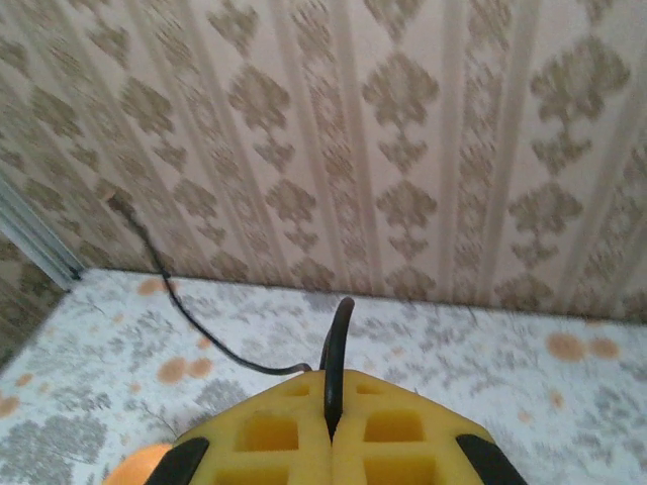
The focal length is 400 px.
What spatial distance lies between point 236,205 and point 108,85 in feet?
0.643

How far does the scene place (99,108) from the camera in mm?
459

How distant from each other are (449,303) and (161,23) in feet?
1.539

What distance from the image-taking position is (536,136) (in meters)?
0.349

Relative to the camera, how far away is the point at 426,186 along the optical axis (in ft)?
1.376

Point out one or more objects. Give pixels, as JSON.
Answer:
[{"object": "black cable", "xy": [341, 327]}]

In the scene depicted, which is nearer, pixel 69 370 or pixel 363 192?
pixel 363 192

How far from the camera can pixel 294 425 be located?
0.234 ft

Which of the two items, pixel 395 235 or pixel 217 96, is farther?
pixel 395 235

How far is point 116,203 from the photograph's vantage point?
587mm

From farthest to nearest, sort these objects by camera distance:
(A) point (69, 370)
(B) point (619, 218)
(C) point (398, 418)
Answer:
(A) point (69, 370), (B) point (619, 218), (C) point (398, 418)

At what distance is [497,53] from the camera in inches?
12.16

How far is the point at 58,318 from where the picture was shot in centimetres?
64.6

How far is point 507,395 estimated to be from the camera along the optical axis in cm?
43.4

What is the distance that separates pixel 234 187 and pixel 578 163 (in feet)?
1.227

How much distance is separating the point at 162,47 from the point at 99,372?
17.49 inches

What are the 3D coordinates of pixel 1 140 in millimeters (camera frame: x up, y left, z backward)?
(142, 456, -547)

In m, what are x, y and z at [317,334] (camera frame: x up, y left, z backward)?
(-0.125, 0.011, -0.534)
